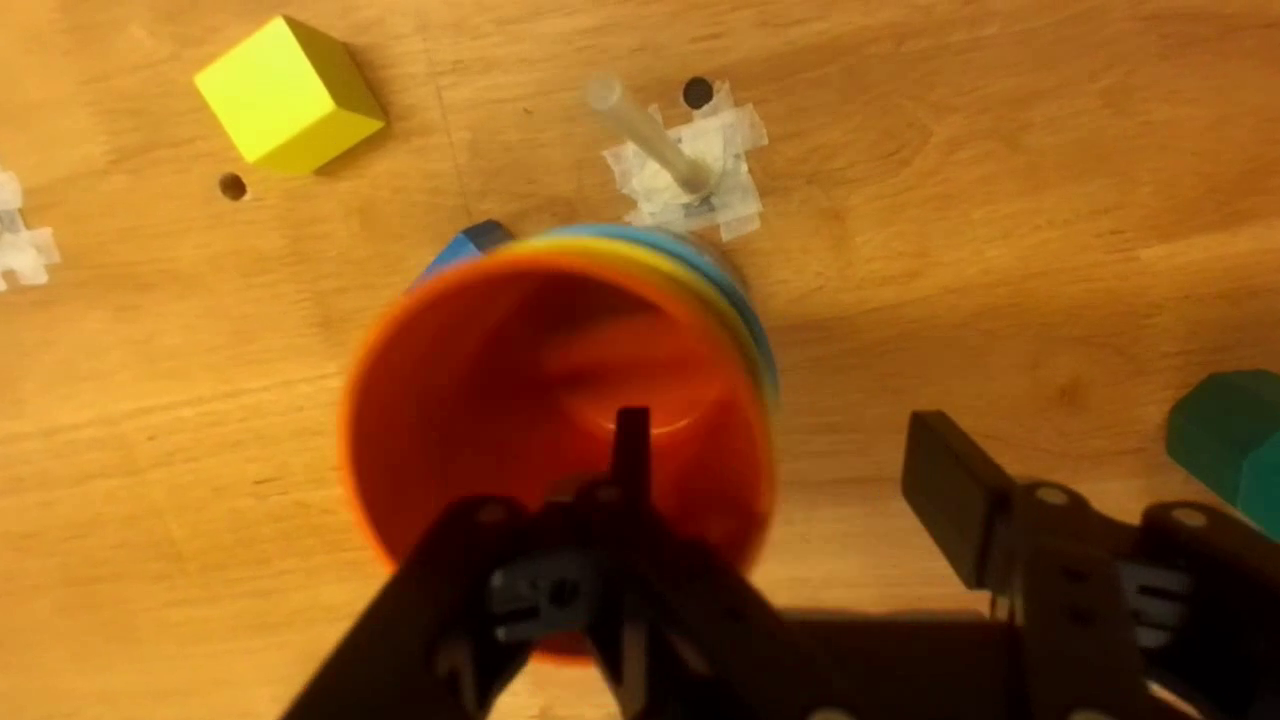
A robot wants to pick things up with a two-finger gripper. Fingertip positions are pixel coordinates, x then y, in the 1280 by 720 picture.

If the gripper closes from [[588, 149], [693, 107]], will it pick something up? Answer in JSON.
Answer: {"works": true}

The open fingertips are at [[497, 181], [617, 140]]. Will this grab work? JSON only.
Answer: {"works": false, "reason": "finger_hits_object"}

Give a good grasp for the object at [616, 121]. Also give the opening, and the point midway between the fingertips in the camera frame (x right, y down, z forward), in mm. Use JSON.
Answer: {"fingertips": [[589, 150], [691, 125]], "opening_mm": 24, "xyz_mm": [-1, -51, 165]}

